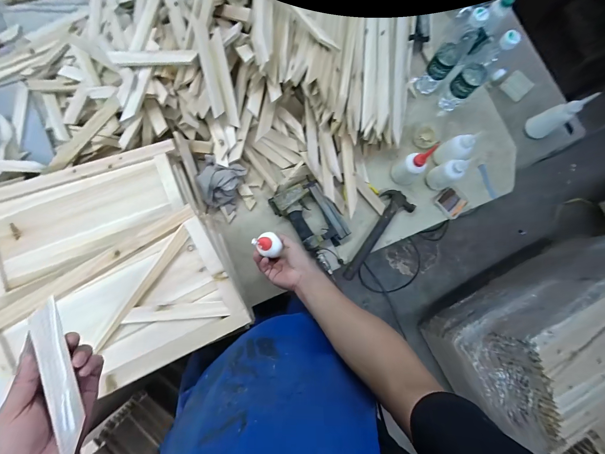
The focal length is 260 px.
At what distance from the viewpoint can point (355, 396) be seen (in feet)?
1.07

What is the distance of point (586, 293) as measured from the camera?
2.855 ft

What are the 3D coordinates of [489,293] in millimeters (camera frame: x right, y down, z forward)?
(858, 307, 1184)

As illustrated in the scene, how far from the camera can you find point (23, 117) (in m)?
0.68

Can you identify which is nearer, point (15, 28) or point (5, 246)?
point (5, 246)

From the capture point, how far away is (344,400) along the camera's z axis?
1.022 ft

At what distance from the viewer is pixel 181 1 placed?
57.5 cm

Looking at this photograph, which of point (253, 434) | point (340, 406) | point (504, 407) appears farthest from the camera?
point (504, 407)

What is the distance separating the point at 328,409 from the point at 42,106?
37.78 inches

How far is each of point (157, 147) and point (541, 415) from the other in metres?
1.48

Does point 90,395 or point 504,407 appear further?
point 504,407

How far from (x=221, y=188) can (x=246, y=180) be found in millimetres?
75

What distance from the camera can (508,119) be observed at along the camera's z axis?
0.82 meters

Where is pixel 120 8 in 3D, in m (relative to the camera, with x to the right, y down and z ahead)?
(-0.470, -0.564, 0.663)

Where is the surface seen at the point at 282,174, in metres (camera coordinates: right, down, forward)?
(-0.054, -0.144, 0.705)

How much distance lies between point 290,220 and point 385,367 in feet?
1.30

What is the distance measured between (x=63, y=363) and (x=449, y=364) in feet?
4.37

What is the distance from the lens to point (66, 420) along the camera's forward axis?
0.990 ft

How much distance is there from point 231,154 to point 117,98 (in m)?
0.27

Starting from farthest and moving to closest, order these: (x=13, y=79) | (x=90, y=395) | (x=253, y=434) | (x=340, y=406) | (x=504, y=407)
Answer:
(x=504, y=407) > (x=13, y=79) > (x=90, y=395) > (x=340, y=406) > (x=253, y=434)

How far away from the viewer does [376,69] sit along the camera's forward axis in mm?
647

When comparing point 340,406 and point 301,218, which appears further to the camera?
point 301,218

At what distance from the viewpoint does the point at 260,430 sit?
25.7 centimetres
